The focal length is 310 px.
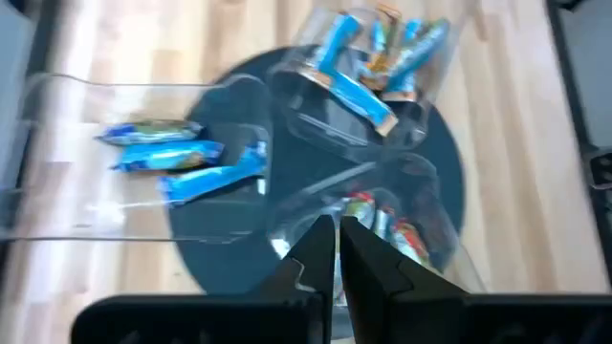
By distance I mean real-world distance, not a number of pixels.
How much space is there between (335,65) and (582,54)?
36.2cm

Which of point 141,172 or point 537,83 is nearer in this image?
point 141,172

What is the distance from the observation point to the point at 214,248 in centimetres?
37.3

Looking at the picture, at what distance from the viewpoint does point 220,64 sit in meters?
0.43

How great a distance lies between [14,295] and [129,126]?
0.24 m

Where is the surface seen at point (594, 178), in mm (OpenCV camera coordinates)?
(355, 4, 381)

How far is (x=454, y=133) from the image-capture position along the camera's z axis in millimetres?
412

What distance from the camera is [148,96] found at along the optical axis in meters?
0.42

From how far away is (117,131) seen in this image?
0.38 meters

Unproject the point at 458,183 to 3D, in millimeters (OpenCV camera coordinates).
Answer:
(191, 11, 394)

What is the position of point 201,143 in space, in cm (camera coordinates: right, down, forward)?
(-13.2, -3.8, 38.0)

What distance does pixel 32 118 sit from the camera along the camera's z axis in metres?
0.41

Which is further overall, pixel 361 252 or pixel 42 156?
pixel 42 156

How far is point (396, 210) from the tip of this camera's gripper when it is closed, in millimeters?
286

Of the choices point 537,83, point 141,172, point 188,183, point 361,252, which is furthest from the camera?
point 537,83

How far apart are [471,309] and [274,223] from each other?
353 millimetres

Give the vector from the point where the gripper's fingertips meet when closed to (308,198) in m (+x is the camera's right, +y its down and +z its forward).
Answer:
(-0.011, 0.010, 0.278)

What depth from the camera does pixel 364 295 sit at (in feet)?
0.24

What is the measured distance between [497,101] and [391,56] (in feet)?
0.53

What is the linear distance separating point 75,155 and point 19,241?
0.394 feet

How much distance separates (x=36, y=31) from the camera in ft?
1.41

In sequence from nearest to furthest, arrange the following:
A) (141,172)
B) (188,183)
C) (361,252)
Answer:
(361,252) < (188,183) < (141,172)

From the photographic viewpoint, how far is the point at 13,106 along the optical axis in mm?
403

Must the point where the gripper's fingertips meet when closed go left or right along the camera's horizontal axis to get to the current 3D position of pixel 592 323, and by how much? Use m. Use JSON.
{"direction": "right", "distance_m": 0.022}

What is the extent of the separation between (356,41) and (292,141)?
176 millimetres

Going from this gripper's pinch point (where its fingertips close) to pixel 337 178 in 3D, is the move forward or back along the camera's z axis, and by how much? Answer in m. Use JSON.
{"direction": "forward", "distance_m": 0.283}

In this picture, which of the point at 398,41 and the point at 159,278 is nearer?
the point at 159,278
